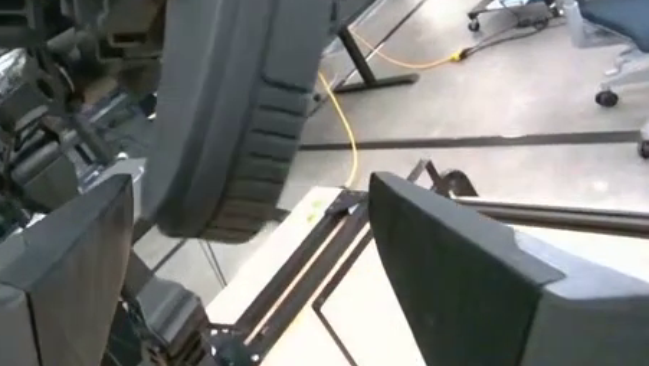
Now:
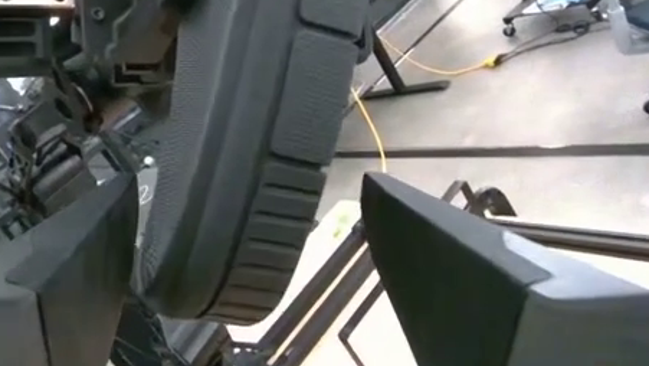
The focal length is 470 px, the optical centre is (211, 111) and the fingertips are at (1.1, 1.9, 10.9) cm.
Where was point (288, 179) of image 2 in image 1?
[279, 101]
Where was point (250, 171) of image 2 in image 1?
[246, 99]
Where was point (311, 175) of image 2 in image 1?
[298, 98]
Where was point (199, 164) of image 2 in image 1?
[201, 97]
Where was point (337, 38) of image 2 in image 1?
out of view
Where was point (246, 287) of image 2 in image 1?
[237, 215]
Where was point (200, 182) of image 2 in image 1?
[204, 108]
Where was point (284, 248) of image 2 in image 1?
[269, 184]
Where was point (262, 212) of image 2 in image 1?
[257, 130]
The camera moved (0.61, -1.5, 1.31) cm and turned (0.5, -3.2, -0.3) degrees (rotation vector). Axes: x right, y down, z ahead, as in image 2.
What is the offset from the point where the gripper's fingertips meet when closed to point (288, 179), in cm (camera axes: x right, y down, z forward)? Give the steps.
Match in image 1: (279, 101)
Lens distortion: small
Without the rotation = (279, 101) rotated by (-0.5, 3.2, 0.3) degrees = (306, 105)
Shift in y = 105 - 179 = -74 px
Pixels from centre = 105 - 111 = -6 px
Depth = (focal length · move down - pixels from centre · move ahead) / shift = (470 · (-1.5) - (-6) · 1.31) / (-74) = (-705 - (-7.86)) / (-74) = -697.14 / (-74) = 9.4 cm
Right of the camera = (x - centre x) · depth / focal length = (288 - 211) · 9.4 / 470 = 1.5 cm
Down from the camera = (y - centre y) · depth / focal length = (179 - 111) · 9.4 / 470 = 1.4 cm
From the fingertips = (right, down, depth) - fingertips = (1.5, 1.4, 9.4) - (1.1, 1.9, 10.9) = (0.4, -0.5, -1.5) cm
Would closing now pinch that exact spot? yes
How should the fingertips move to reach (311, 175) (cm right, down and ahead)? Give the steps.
Match in image 1: (298, 98)
Lens distortion: small
Without the rotation = (298, 98) rotated by (-0.5, 3.2, 0.3) degrees = (325, 103)
Shift in y = 103 - 175 = -72 px
Pixels from centre = 103 - 111 = -8 px
Depth = (focal length · move down - pixels from centre · move ahead) / shift = (470 · (-1.5) - (-8) · 1.31) / (-72) = (-705 - (-10.48)) / (-72) = -694.52 / (-72) = 9.6 cm
Right of the camera = (x - centre x) · depth / focal length = (311 - 211) · 9.6 / 470 = 2.0 cm
Down from the camera = (y - centre y) · depth / focal length = (175 - 111) · 9.6 / 470 = 1.3 cm
From the fingertips = (right, down, depth) - fingertips = (2.0, 1.3, 9.6) - (1.1, 1.9, 10.9) = (0.9, -0.6, -1.3) cm
Would closing now pinch that exact spot? yes
